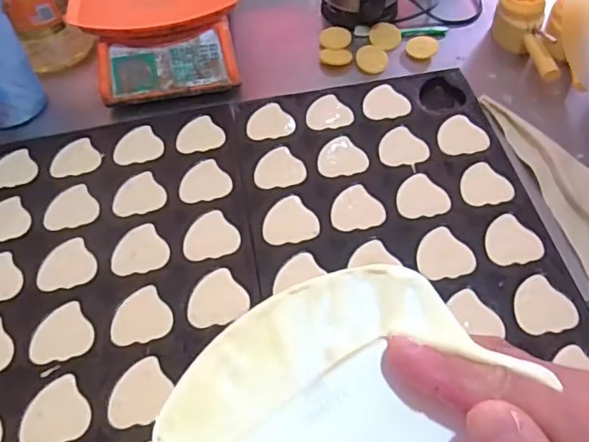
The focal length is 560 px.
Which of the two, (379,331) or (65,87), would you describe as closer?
(379,331)

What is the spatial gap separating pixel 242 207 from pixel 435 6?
60.0 cm

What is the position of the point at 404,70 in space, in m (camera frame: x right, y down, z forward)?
(0.202, -0.274, 0.989)

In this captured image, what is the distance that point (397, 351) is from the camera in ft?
0.75

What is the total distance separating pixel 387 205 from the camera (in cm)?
79.4

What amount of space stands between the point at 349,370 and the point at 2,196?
0.78m

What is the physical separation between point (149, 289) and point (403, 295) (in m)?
0.57

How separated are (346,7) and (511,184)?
47.8 centimetres

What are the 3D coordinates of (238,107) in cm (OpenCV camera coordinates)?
(-9.2, -18.8, 92.2)

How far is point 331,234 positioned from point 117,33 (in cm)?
49.6

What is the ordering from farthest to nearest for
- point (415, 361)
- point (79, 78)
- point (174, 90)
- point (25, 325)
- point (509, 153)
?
point (79, 78) → point (174, 90) → point (509, 153) → point (25, 325) → point (415, 361)

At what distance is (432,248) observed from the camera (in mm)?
745

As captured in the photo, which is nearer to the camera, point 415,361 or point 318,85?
point 415,361

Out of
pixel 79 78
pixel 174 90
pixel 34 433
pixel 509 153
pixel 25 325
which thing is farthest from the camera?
pixel 79 78

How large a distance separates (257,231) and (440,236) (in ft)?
0.83

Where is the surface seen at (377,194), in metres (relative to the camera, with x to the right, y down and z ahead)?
(0.121, -0.038, 0.805)

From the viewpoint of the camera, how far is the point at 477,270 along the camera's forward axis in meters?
0.72

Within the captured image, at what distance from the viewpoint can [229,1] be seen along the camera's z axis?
944 mm

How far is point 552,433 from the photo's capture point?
198mm

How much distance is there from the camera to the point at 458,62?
981mm

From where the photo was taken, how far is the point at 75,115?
97.1 centimetres

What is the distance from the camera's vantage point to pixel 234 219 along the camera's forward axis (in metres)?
0.80

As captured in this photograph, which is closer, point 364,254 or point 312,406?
point 312,406
